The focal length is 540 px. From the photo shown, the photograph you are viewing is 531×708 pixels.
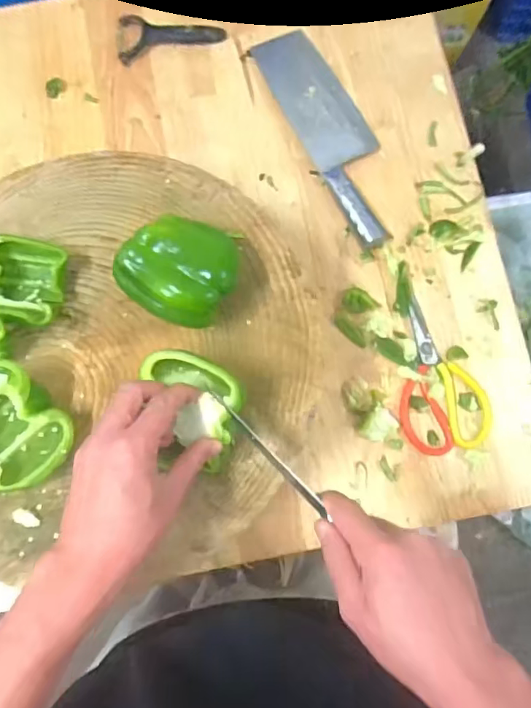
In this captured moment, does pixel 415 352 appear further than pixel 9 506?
Yes

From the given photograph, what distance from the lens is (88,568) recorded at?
35.5 centimetres

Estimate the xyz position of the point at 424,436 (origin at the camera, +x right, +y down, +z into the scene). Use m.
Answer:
(0.188, 0.098, 0.635)

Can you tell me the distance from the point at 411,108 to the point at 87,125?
0.431m

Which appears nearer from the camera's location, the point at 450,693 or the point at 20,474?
the point at 450,693

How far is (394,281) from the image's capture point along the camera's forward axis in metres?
0.661

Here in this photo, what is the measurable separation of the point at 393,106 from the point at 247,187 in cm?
22.5

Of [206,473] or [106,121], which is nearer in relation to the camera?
[206,473]

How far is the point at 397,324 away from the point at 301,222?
0.588ft

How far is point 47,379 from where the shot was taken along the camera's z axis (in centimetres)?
50.6

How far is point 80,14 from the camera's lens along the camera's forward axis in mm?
734

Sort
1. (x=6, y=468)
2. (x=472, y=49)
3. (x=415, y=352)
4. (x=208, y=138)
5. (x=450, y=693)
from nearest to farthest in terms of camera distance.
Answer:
1. (x=450, y=693)
2. (x=6, y=468)
3. (x=415, y=352)
4. (x=208, y=138)
5. (x=472, y=49)

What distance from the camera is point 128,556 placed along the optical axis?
36.6cm

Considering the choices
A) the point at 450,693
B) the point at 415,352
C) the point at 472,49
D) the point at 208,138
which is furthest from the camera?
the point at 472,49

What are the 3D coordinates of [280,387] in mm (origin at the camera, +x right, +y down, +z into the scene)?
(14, 31, 495)

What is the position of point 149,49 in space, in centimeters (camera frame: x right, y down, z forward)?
(-15.6, -41.0, 72.2)

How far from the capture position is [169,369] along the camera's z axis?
45.3cm

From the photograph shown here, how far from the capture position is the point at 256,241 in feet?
1.688

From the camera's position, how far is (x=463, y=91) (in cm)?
162.6

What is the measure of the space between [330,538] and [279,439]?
0.117 m

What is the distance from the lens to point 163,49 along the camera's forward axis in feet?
2.364

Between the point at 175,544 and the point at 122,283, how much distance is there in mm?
234

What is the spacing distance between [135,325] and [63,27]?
494 millimetres
